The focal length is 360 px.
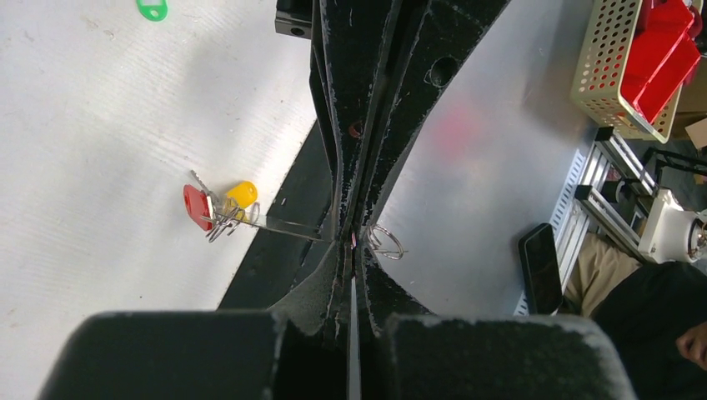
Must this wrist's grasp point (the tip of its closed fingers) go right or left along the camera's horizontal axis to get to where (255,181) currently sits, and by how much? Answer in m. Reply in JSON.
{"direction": "left", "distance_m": 0.100}

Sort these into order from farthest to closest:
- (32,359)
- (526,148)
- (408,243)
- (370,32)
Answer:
1. (526,148)
2. (408,243)
3. (32,359)
4. (370,32)

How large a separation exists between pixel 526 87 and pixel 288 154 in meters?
0.41

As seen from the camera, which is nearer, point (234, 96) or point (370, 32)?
point (370, 32)

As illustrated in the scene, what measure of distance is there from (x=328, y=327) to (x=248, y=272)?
32.2 cm

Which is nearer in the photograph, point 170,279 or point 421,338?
point 421,338

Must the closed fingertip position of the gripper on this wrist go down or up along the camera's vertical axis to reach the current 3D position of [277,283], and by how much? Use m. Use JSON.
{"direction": "down", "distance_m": 0.065}

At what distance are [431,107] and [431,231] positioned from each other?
1.258 ft

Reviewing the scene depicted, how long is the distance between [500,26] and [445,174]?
241 millimetres

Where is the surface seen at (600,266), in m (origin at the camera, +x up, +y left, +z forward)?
(-0.133, -0.517, 0.763)

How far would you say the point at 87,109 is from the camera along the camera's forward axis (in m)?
0.29

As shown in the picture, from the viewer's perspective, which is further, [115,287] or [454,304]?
[454,304]

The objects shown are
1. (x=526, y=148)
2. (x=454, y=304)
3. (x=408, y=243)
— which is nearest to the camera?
(x=408, y=243)

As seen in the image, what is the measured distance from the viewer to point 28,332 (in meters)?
0.28

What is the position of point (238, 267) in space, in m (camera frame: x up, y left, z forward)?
(-0.063, 0.118, 0.357)

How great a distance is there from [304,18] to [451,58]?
7.4 cm

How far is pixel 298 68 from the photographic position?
1.225 feet

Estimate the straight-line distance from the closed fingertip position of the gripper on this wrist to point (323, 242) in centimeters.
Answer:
25.5

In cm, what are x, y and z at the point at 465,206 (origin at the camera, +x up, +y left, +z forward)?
(-0.3, -15.4, 51.8)

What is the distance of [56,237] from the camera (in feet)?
0.93

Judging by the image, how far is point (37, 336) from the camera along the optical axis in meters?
0.28

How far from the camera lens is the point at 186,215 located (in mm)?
331

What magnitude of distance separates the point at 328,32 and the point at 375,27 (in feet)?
0.04

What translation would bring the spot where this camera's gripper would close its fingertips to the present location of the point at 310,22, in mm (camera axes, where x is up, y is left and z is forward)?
(94, 18, 0)

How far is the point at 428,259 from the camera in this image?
48.6 cm

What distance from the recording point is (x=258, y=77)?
1.159ft

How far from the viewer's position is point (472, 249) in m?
0.53
